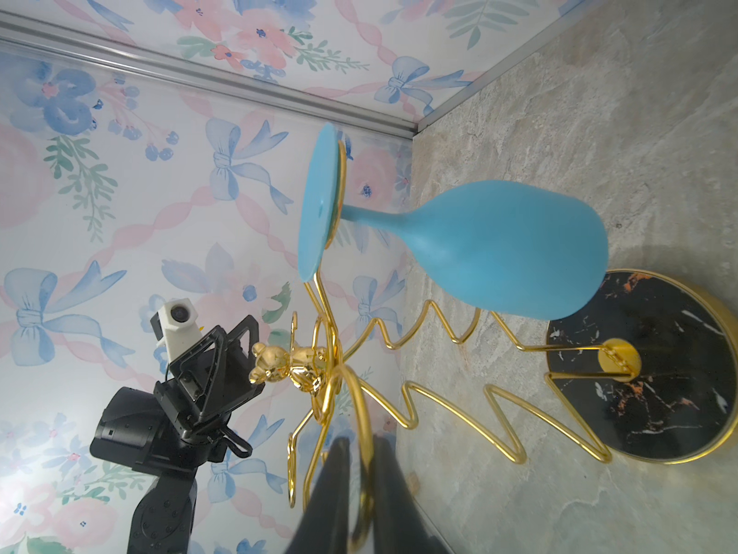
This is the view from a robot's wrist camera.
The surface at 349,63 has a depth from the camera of 522 mm.
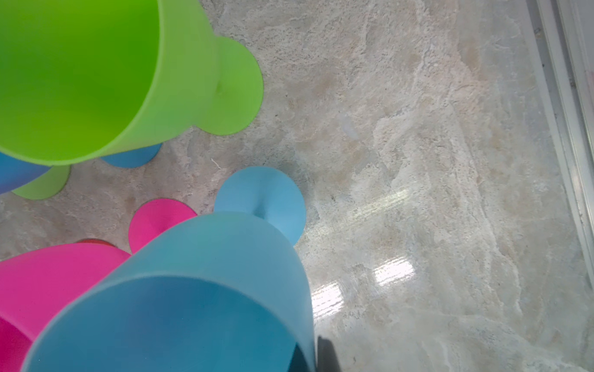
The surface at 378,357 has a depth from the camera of 287 mm.
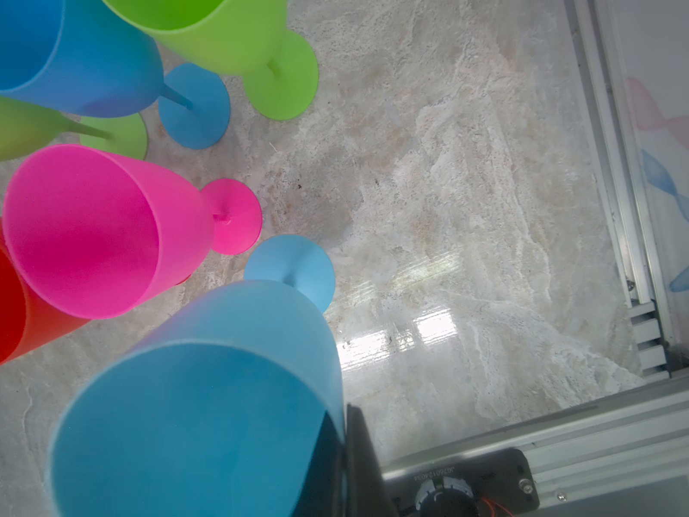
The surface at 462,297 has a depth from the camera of 304 mm.
